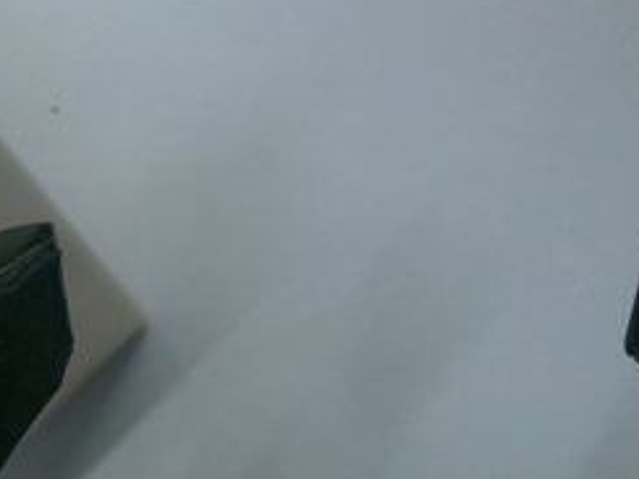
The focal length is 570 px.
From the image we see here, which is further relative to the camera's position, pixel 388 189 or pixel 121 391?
pixel 388 189

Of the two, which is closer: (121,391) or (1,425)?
(1,425)

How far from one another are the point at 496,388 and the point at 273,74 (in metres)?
0.155

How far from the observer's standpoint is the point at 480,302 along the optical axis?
0.191 m

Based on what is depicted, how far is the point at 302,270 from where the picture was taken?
0.198m

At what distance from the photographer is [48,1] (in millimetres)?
273

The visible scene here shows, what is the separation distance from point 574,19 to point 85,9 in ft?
0.736

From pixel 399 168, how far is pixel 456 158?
0.023m

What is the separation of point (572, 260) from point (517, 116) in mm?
66

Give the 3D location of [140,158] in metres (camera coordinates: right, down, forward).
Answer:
(-0.071, -0.032, 0.224)

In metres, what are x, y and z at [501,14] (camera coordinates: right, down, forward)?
(0.081, -0.101, 0.257)

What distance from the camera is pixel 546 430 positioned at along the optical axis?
170 millimetres

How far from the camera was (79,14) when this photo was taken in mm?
267

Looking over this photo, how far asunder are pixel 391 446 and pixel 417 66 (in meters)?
0.156

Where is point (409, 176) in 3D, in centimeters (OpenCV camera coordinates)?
(3.4, -2.4, 21.7)

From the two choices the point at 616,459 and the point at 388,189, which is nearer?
the point at 616,459

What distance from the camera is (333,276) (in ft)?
0.647

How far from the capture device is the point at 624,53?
245mm

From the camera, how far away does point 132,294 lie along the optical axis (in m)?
0.196

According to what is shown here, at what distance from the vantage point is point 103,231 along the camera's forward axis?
0.208 meters

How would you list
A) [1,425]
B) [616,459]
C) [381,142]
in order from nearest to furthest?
[1,425]
[616,459]
[381,142]

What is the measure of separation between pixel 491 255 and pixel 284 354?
3.14 inches

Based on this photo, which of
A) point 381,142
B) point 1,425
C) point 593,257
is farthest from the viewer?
point 381,142
